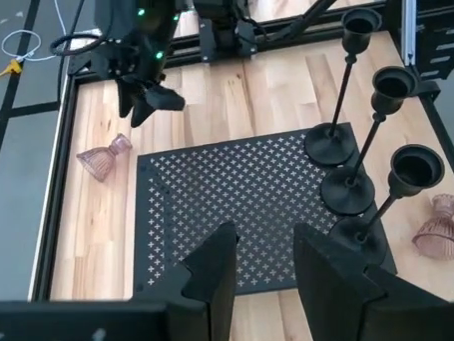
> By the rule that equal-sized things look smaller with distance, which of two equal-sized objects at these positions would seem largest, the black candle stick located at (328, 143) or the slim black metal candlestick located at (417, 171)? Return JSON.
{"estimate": "the slim black metal candlestick"}
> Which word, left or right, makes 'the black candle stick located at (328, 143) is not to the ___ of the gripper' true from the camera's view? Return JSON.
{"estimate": "left"}
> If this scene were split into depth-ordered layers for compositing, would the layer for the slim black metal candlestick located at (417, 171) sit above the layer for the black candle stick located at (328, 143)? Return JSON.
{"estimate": "yes"}
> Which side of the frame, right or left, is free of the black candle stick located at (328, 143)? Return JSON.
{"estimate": "left"}
